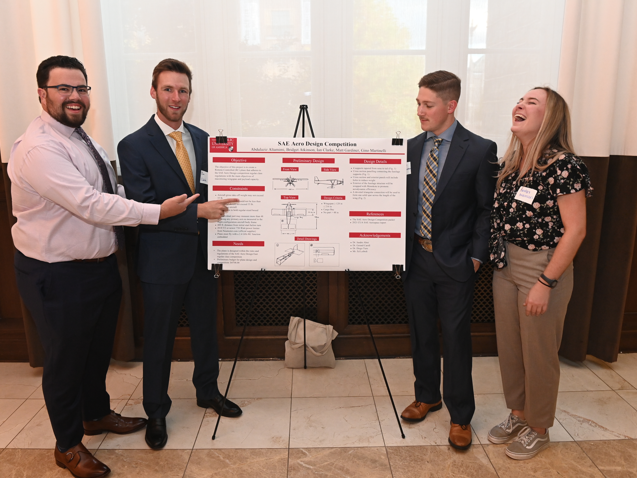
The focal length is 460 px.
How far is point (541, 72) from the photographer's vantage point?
2.86 meters

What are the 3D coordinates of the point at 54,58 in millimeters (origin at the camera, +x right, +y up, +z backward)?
(-1138, 778, -1954)

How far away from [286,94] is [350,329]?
5.33ft

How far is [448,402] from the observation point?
2304 millimetres

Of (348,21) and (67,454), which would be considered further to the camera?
(348,21)

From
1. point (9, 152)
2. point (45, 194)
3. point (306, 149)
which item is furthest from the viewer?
point (9, 152)

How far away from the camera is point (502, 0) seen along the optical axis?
2.79 m

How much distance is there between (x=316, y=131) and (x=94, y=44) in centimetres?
137

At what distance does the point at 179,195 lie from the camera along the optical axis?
7.26 ft

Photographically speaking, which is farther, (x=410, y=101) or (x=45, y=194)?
(x=410, y=101)

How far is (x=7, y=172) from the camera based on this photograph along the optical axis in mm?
2350

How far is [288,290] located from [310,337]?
0.38m

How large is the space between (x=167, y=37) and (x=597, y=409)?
330 centimetres

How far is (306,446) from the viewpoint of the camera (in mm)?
2265

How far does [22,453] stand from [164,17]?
98.3 inches

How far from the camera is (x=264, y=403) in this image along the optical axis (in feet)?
8.70

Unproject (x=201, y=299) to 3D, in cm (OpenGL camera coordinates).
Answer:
(-62, -32, -243)

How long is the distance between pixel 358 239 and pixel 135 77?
175 centimetres

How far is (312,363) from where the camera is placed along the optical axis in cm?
303

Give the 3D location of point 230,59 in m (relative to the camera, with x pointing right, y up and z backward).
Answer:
(-0.54, 1.11, -2.80)

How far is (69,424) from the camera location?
2054mm

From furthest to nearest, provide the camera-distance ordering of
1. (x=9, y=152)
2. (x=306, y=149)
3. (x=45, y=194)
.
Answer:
(x=9, y=152)
(x=306, y=149)
(x=45, y=194)
